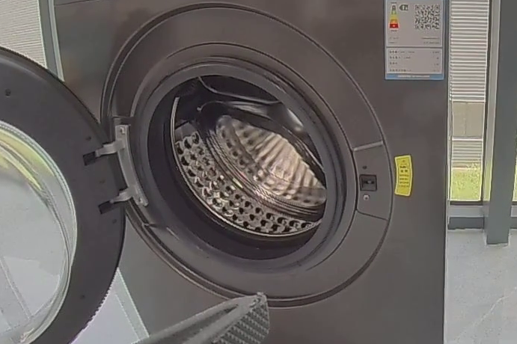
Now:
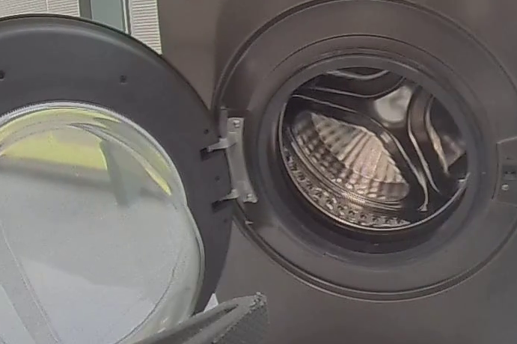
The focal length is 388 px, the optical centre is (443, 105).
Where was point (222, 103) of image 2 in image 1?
[113, 110]
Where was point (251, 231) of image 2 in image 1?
[146, 232]
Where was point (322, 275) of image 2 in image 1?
[212, 277]
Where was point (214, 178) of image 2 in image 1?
[99, 181]
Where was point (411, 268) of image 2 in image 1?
[289, 275]
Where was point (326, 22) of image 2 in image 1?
[184, 32]
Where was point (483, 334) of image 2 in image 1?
out of view
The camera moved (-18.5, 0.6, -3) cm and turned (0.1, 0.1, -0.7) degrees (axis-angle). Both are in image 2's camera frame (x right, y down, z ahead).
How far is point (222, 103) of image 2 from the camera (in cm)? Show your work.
Same point in image 1: (113, 110)
Lens distortion: too large to triangulate
Estimated depth ≈ 49.3 cm
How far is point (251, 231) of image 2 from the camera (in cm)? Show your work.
Same point in image 1: (146, 232)
Lens distortion: too large to triangulate
Estimated depth ≈ 54.7 cm
